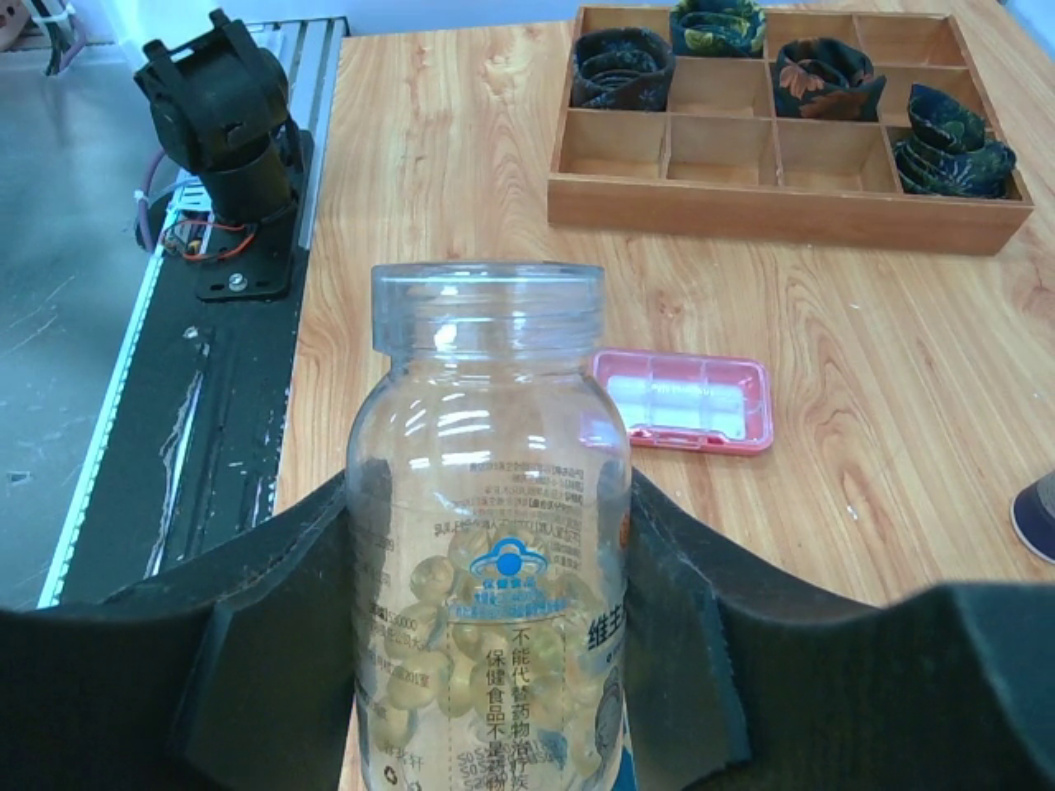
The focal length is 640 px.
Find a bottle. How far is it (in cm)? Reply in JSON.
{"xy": [488, 452], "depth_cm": 9.0}
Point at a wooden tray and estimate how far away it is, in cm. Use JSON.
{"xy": [712, 165], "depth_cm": 55.1}
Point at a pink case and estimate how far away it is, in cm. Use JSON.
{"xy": [686, 402], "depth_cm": 41.6}
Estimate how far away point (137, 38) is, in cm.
38.9
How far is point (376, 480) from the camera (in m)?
0.096
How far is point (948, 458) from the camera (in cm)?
39.8
